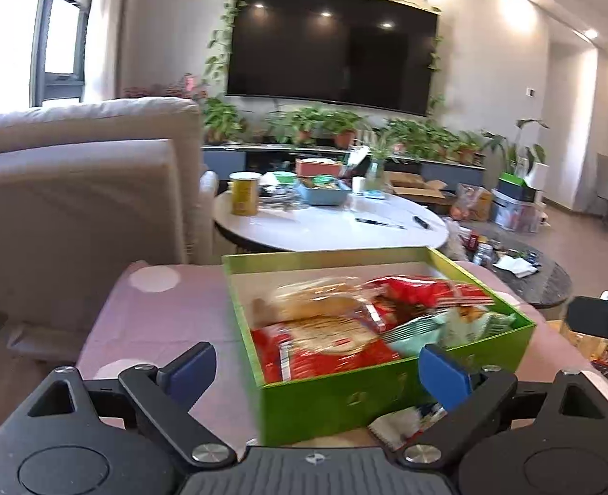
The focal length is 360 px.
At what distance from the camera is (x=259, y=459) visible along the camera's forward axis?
0.057 metres

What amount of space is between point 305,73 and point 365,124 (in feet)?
1.958

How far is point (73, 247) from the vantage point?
0.564 meters

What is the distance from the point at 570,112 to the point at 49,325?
4951mm

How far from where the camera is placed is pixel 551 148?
341.5 centimetres

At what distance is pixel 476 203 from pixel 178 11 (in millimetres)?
2667

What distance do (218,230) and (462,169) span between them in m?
2.381

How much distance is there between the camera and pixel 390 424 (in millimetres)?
261

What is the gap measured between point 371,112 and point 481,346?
8.630 feet

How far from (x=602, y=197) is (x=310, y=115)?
3.719 metres

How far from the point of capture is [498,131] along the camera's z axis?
2914mm

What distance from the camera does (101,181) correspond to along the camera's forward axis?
18.95 inches

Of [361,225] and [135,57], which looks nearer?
[361,225]

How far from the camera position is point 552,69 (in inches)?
119.51

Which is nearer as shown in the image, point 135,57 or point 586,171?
point 135,57

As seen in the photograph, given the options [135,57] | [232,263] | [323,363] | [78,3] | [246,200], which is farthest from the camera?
[135,57]

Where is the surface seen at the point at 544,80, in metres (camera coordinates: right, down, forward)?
(2.442, -1.758, 2.824)

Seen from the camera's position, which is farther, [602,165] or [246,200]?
[602,165]

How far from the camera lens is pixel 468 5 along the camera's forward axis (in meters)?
2.389

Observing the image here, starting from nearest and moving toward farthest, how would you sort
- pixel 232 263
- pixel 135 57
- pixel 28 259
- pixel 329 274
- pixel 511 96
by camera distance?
1. pixel 232 263
2. pixel 329 274
3. pixel 28 259
4. pixel 135 57
5. pixel 511 96

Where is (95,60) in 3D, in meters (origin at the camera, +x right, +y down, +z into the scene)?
(-1.299, -1.172, 1.750)

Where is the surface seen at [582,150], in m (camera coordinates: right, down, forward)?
(3.298, -1.209, 3.259)

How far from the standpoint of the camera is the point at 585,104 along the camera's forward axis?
309.4 centimetres
